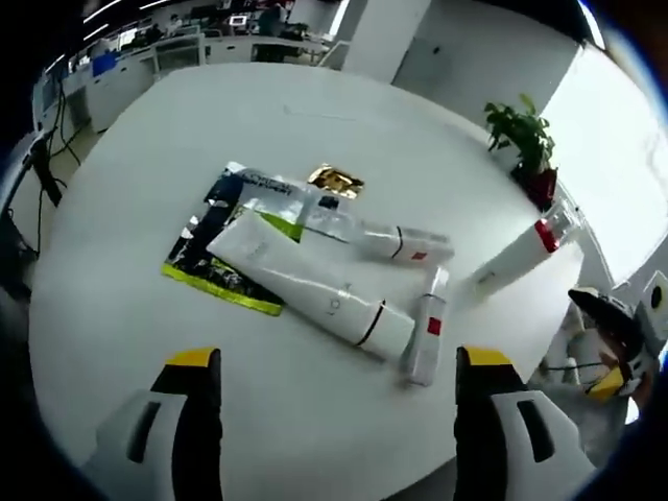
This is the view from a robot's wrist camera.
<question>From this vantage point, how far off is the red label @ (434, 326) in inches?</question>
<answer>Approx. 6.8 inches</answer>
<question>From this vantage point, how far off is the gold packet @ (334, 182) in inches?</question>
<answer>Approx. 10.9 inches</answer>
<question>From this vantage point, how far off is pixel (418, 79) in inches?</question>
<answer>Approx. 92.7 inches</answer>
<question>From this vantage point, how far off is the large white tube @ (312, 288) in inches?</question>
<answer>Approx. 6.6 inches</answer>
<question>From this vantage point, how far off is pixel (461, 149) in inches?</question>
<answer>Approx. 22.4 inches</answer>
